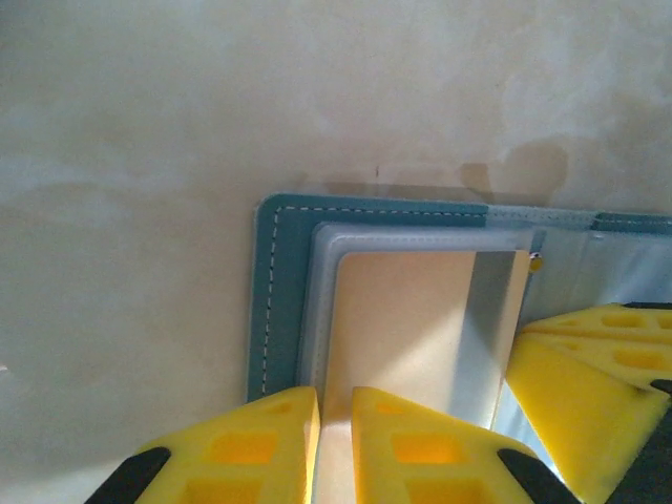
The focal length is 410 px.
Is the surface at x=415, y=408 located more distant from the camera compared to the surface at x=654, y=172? no
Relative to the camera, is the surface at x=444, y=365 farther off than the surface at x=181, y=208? yes
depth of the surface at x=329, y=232 Somewhere near 3.3 inches.
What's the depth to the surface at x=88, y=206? Around 2.8 inches.
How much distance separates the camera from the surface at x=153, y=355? The surface at x=153, y=355 sits about 3.3 inches away.
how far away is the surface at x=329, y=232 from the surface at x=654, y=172 ~4.8 inches
